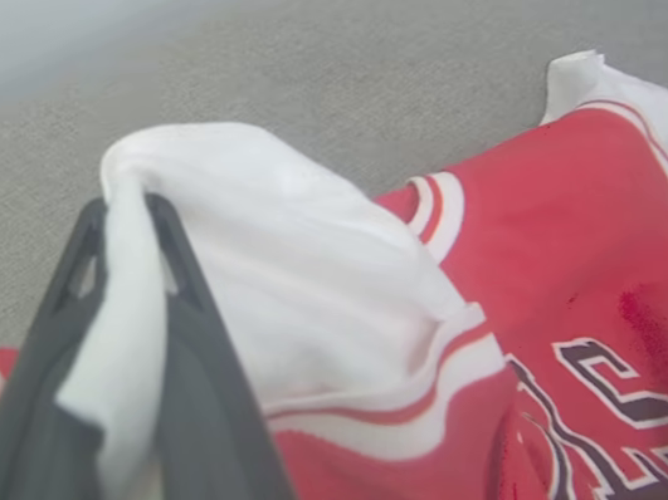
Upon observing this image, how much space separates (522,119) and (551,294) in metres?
0.141

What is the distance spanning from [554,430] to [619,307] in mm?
71

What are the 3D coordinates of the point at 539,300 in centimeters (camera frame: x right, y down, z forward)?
(7.1, 1.7, 25.4)

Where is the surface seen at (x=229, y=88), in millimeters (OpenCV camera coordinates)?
(-57, -91, 340)

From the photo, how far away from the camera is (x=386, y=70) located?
14.69 inches

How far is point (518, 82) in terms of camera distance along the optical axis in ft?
1.278

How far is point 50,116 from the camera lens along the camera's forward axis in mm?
305

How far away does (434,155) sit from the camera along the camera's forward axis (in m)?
0.335

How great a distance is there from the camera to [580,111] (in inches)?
12.54

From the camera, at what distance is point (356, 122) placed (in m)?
0.340

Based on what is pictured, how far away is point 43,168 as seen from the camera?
27.9 centimetres

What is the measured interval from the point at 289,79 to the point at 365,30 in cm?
7.7

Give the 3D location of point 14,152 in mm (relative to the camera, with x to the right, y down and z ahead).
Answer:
(-159, -48, 284)

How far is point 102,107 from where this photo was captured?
314 mm

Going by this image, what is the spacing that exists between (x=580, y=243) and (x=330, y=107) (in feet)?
0.458

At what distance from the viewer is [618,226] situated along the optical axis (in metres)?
0.281
